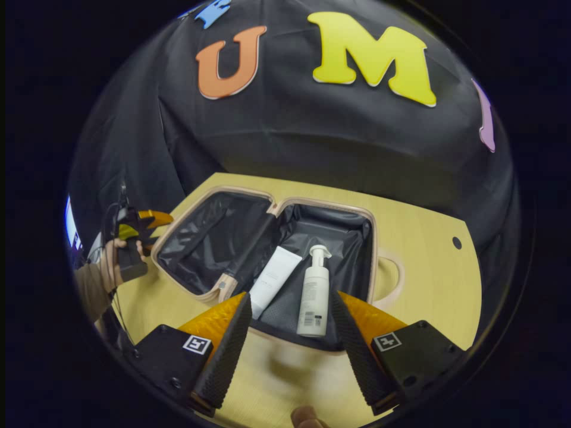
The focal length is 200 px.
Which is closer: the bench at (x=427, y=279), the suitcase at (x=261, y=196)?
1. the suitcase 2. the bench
2.

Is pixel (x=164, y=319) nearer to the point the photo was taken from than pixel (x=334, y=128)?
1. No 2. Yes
2.

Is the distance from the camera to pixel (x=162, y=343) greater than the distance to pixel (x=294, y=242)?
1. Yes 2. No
2.

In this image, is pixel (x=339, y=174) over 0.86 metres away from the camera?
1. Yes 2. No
2.

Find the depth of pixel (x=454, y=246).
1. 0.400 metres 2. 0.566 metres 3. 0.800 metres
1.

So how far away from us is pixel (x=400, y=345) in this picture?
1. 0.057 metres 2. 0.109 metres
1.

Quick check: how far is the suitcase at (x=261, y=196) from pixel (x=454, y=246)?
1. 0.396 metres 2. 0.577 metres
2.

